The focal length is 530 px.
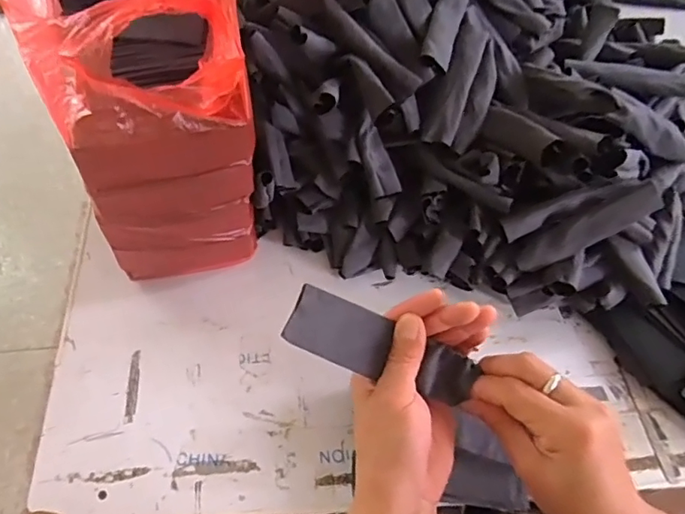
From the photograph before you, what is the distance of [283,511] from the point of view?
1.643 ft

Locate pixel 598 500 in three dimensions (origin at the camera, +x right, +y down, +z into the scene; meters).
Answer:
(0.149, 0.143, 0.322)

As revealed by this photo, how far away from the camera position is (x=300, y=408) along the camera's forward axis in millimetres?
556

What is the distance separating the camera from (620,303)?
0.60m

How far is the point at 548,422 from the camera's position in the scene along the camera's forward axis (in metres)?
0.33

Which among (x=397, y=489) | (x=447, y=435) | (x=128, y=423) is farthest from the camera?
(x=128, y=423)

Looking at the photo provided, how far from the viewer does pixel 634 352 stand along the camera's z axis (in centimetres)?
59.3

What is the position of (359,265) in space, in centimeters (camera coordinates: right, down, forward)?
(1.9, 1.0, 63.7)

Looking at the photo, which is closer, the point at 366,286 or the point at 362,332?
the point at 362,332

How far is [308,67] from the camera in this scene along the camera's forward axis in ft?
1.96

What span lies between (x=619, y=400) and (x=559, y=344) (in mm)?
81

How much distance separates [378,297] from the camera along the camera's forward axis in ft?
2.14

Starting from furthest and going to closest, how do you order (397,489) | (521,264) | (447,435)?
1. (521,264)
2. (447,435)
3. (397,489)

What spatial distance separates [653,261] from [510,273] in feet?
0.53

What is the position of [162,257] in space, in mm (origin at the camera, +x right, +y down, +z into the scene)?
(-208, 0, 593)

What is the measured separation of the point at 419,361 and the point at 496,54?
44.7 cm

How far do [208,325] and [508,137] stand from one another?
0.40 m

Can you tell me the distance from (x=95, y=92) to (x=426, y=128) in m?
0.36

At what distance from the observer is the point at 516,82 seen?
0.64 m

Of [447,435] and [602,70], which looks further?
[602,70]

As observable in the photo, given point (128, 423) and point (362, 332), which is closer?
point (362, 332)

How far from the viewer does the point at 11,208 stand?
5.433 ft

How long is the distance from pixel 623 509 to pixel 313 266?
418 millimetres
